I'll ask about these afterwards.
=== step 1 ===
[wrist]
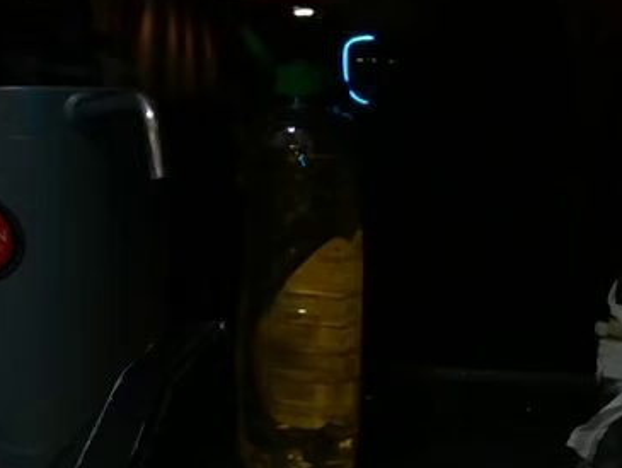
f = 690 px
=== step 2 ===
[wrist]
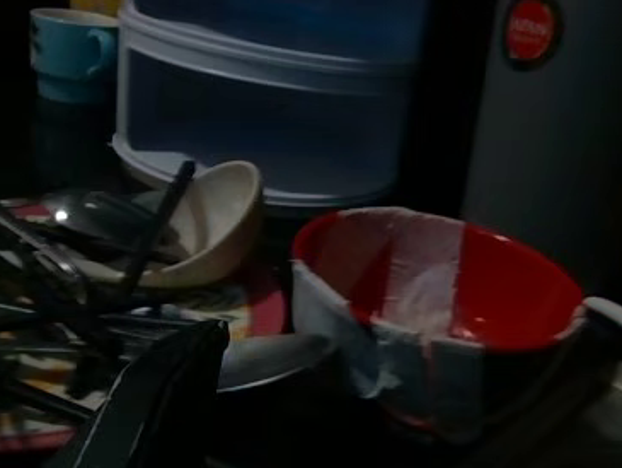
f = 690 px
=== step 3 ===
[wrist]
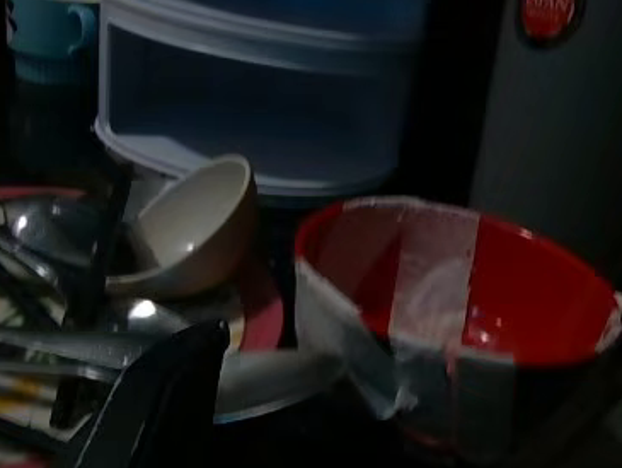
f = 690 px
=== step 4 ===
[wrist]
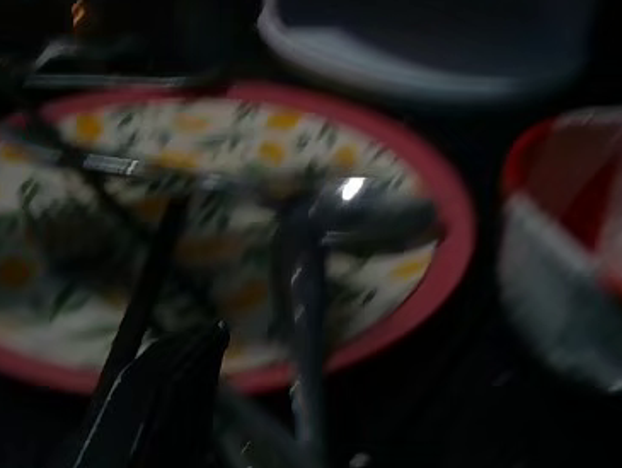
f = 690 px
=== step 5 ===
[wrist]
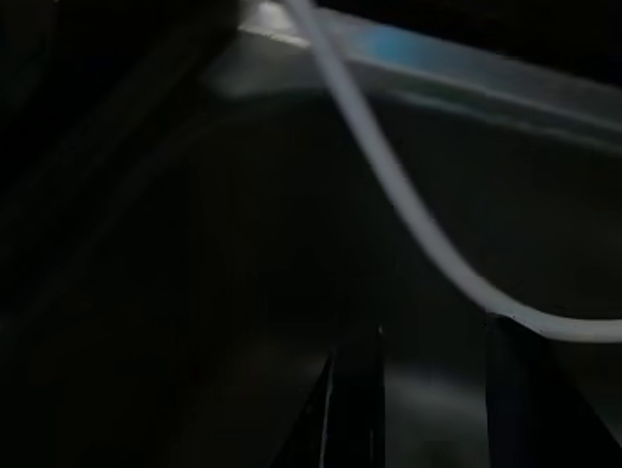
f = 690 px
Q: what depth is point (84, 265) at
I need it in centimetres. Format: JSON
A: {"estimate_cm": 23.7}
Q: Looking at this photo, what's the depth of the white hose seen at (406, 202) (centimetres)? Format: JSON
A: {"estimate_cm": 30.6}
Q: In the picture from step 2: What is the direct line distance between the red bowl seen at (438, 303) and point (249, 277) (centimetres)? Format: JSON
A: {"estimate_cm": 10.0}
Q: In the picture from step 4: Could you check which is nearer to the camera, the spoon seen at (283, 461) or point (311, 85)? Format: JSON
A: {"estimate": "spoon seen at (283, 461)"}
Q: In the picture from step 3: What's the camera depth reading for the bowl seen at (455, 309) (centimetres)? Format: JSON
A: {"estimate_cm": 32.0}
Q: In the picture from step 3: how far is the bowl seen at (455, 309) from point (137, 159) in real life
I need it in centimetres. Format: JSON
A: {"estimate_cm": 25.9}
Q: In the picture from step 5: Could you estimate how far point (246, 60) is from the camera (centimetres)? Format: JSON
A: {"estimate_cm": 30.8}
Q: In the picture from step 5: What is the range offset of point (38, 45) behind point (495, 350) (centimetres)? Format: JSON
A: {"estimate_cm": 7.6}
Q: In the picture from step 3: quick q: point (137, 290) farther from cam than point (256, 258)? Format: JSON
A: {"estimate": false}
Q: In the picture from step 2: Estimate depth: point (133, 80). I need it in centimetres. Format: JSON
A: {"estimate_cm": 52.1}
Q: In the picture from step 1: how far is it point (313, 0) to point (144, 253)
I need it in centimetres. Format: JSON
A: {"estimate_cm": 20.2}
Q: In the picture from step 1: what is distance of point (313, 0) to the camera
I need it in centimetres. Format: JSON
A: {"estimate_cm": 46.7}
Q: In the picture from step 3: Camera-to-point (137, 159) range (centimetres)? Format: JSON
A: {"estimate_cm": 47.9}
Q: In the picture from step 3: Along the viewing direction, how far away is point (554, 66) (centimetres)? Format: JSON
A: {"estimate_cm": 36.8}
